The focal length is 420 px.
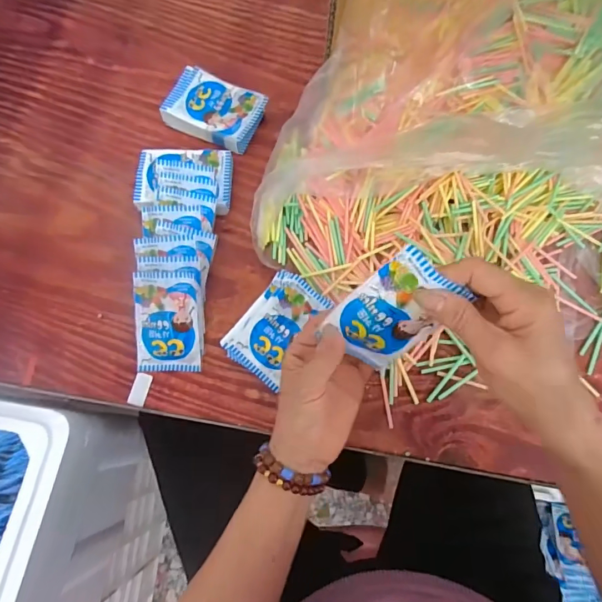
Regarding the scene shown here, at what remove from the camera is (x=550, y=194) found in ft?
1.513

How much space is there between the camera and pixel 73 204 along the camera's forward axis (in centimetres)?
48.9

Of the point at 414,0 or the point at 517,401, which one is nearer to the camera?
the point at 517,401

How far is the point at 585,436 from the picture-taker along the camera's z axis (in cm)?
24.0

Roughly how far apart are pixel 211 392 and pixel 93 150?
32.9 cm

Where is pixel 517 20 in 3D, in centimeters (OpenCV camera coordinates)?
(22.8, -29.5, 43.9)

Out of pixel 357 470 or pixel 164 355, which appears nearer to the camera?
pixel 164 355

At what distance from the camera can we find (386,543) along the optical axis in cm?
53.6

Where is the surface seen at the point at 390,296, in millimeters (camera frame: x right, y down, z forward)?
(61, -3, 288)

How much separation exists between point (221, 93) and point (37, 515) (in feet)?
1.596

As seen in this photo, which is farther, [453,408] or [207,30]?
[207,30]

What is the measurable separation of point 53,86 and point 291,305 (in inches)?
17.05

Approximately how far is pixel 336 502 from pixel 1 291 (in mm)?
805

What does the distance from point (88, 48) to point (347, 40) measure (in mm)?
374

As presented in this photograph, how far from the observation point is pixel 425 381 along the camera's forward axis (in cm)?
42.5

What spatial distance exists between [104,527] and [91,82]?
22.28 inches

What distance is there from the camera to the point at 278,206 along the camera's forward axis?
1.505ft

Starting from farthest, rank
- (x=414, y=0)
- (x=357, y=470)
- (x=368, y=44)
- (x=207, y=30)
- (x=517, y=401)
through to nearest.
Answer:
(x=357, y=470) → (x=207, y=30) → (x=414, y=0) → (x=368, y=44) → (x=517, y=401)

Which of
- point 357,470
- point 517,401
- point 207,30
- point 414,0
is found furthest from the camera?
point 357,470

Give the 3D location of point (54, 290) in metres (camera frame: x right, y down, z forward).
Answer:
(-0.274, -0.012, 0.464)

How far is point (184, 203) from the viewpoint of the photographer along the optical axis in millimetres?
445

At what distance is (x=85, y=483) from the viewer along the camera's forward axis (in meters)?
0.450

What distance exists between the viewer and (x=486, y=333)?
25.4cm
